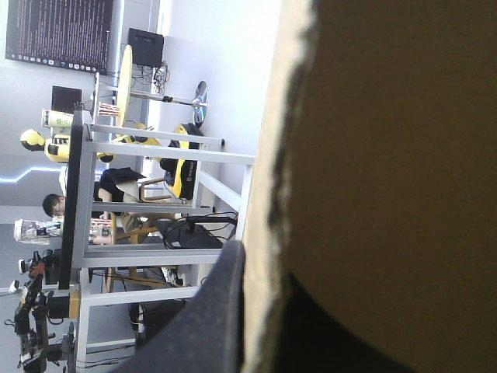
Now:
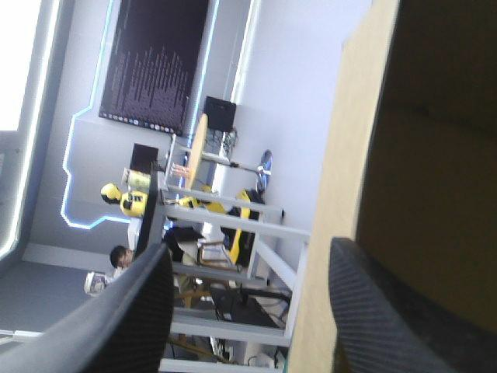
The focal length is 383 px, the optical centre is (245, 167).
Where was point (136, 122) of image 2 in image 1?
[51, 62]
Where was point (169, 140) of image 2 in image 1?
[92, 80]
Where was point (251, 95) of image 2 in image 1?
[179, 25]
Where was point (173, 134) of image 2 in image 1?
[96, 72]
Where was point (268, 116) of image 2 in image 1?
[198, 43]
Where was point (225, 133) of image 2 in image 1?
[155, 68]
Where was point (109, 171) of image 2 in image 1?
[28, 118]
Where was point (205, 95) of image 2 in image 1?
[127, 28]
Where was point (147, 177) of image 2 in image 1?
[69, 116]
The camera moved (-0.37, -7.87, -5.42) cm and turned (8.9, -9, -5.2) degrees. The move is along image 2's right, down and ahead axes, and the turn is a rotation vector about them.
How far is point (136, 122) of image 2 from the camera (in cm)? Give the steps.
Same point in image 1: (51, 62)
Lens distortion: small
Corrected for the turn = (51, 62) rotated by (-8.9, 9, 5.2) degrees = (133, 115)
Shift in y = 115 - 122 = -7 px, too small to triangulate
Depth by eye ≈ 519.3 cm
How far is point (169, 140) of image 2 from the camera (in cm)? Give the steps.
Same point in image 1: (92, 80)
Lens distortion: small
Corrected for the turn = (92, 80) rotated by (-8.9, 9, 5.2) degrees = (166, 134)
Shift in y = 134 - 140 = -6 px, too small to triangulate
Depth by eye ≈ 529.7 cm
